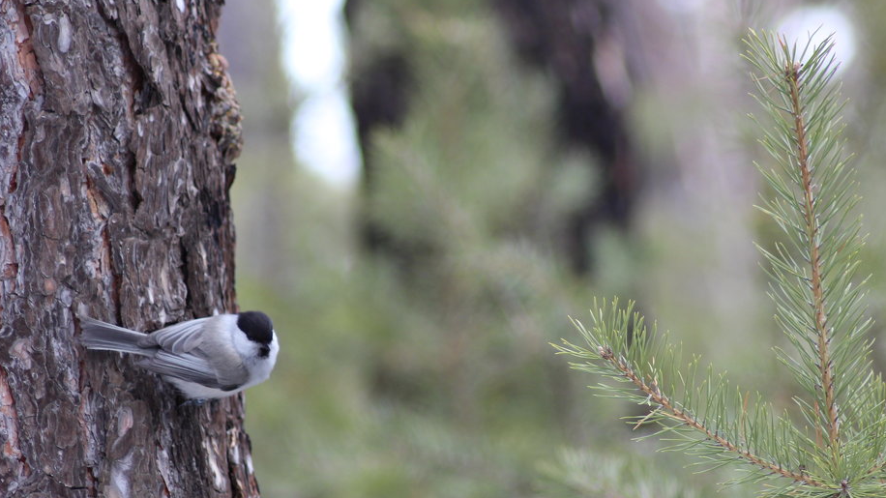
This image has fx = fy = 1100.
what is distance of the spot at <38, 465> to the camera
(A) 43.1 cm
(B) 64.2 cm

B

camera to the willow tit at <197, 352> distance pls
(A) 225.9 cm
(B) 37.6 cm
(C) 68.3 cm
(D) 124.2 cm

C

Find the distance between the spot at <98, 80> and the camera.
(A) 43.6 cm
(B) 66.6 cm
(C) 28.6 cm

B

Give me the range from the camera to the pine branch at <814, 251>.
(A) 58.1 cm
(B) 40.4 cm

A

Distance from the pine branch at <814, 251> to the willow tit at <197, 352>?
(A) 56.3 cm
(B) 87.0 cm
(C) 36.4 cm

C

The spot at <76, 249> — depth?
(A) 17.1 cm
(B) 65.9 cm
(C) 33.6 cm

B

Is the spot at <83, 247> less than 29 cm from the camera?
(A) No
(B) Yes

A

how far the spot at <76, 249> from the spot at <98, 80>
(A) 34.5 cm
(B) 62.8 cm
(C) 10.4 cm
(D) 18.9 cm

C

